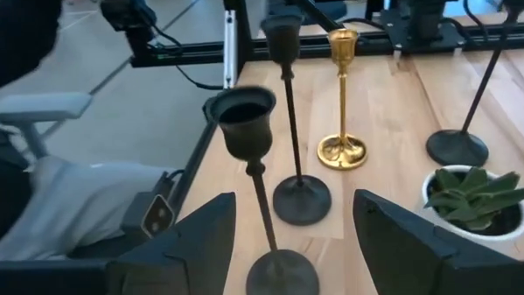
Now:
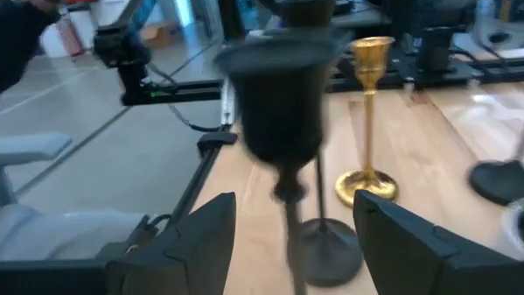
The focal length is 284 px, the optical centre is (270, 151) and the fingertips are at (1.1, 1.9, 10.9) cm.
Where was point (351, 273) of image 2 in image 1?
[320, 215]
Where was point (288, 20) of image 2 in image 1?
[268, 43]
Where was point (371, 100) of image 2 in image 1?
[344, 81]
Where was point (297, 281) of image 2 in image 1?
[268, 222]
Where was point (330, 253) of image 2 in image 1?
[305, 202]
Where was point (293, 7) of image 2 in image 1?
[268, 33]
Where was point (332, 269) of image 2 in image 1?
[307, 213]
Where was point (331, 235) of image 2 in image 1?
[306, 188]
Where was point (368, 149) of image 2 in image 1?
[342, 121]
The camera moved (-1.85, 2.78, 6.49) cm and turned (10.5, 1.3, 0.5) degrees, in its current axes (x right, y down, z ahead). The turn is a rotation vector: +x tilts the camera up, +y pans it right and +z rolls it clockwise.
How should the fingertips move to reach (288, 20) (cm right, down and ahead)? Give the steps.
In image 1: (268, 43)
Lens distortion: small
With the camera's turn undone = (268, 43) rotated by (-10.5, -1.3, -0.5) degrees = (261, 99)
Disparity in y = 99 - 20 = 79 px
Pixels from centre = 99 - 151 = -52 px
Depth = (focal length * move down - pixels from centre * move ahead) / disparity = (284 * 2.78 - (-52) * 6.49) / 79 = (789.52 - (-337.48)) / 79 = 1127 / 79 = 14.3 cm
Right of the camera = (x - centre x) * depth / focal length = (288 - 270) * 14.3 / 284 = 0.9 cm
Down from the camera = (y - centre y) * depth / focal length = (20 - 151) * 14.3 / 284 = -6.6 cm
From the fingertips = (right, down, depth) - fingertips = (0.9, -6.6, 14.3) - (1.1, 1.9, 10.9) = (-0.2, -8.5, 3.4) cm
Between the fingers? no
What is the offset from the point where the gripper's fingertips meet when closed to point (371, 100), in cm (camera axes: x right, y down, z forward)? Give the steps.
In image 1: (344, 81)
Lens distortion: small
With the camera's turn undone = (344, 81) rotated by (-10.5, -1.3, -0.5) degrees = (335, 134)
Disparity in x = 335 - 371 = -36 px
Pixels from centre = 335 - 270 = 65 px
Depth = (focal length * move right - pixels from centre * move ahead) / disparity = (284 * (-1.85) - 65 * 6.49) / (-36) = (-525.4 - 421.85) / (-36) = -947.25 / (-36) = 26.3 cm
Right of the camera = (x - centre x) * depth / focal length = (371 - 270) * 26.3 / 284 = 9.4 cm
Down from the camera = (y - centre y) * depth / focal length = (100 - 151) * 26.3 / 284 = -4.7 cm
From the fingertips = (right, down, depth) - fingertips = (9.4, -4.7, 26.3) - (1.1, 1.9, 10.9) = (8.3, -6.6, 15.4) cm
Between the fingers? no
